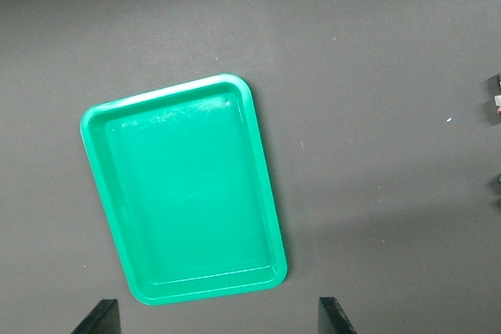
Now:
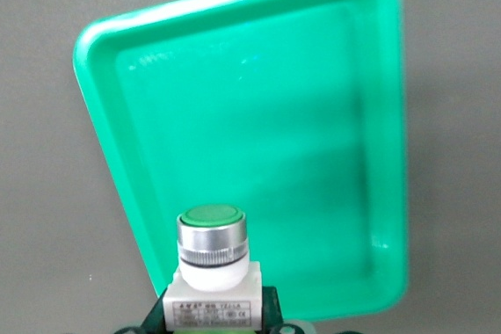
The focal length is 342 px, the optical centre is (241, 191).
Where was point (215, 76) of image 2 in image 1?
[160, 134]
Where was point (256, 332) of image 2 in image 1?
moved
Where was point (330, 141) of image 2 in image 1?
[230, 171]
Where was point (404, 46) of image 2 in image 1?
[266, 115]
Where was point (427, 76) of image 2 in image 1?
[283, 131]
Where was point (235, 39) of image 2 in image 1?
[171, 114]
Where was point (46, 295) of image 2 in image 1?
[55, 279]
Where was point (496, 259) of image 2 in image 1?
[354, 252]
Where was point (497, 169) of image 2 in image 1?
[338, 188]
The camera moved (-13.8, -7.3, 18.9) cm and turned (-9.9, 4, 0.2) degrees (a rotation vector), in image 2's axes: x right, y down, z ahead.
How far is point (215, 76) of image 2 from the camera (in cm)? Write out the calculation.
Same point in image 1: (160, 134)
Lens distortion: small
With the camera's turn undone = (160, 134) rotated by (9.9, -4, -0.2) degrees = (130, 69)
Parallax in x = 130 - 215 = -85 px
Pixels from centre = 130 - 241 = -111 px
Depth = (focal length × move right - pixels from centre × move ahead) / parallax = (342 × (-13.8) - (-111) × 18.9) / (-85) = (-4719.6 - (-2097.9)) / (-85) = -2621.7 / (-85) = 30.8 cm
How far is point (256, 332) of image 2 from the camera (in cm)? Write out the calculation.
Same point in image 1: it moved, so can't triangulate
Depth ≈ 13.2 cm
